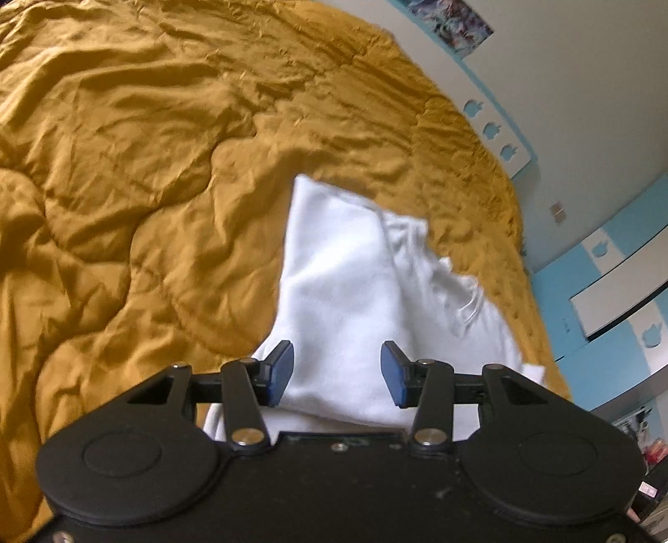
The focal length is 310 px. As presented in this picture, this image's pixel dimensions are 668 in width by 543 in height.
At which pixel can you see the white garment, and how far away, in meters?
(347, 284), 0.257 meters

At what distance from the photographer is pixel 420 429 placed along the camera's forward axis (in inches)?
2.47

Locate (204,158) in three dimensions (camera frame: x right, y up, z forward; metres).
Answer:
(-0.112, 0.098, 0.231)

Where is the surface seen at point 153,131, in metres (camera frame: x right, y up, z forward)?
(-0.149, 0.116, 0.200)

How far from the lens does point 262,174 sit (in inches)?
10.20

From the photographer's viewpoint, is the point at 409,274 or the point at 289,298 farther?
the point at 409,274

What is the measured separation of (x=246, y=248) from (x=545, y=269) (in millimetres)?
2348

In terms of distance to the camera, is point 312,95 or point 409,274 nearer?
point 409,274

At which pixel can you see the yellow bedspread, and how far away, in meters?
(146, 167), 0.184 meters

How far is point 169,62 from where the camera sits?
0.794 feet

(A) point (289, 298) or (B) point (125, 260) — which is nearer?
(B) point (125, 260)

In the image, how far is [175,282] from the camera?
0.547 feet

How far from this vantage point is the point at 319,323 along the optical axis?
0.22 metres

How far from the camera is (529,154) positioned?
1.47 m

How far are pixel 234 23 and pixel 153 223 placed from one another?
0.60 metres

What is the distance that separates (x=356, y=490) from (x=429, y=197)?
0.69 metres

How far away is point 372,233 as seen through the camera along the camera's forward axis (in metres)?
0.32

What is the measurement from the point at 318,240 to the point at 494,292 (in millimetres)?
466

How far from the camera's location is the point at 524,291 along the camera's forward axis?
2.965ft
